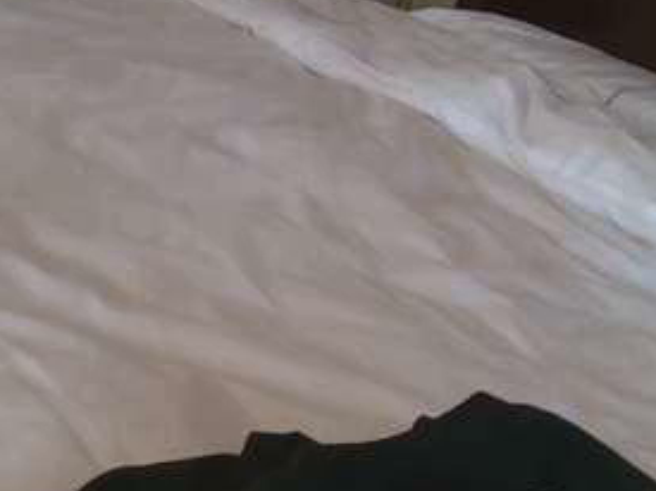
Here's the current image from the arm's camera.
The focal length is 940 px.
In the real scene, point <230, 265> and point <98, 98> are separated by 334 millimeters, point to point.
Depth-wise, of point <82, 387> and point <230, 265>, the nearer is point <82, 387>.
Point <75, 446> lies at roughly 440 millimeters from the camera.
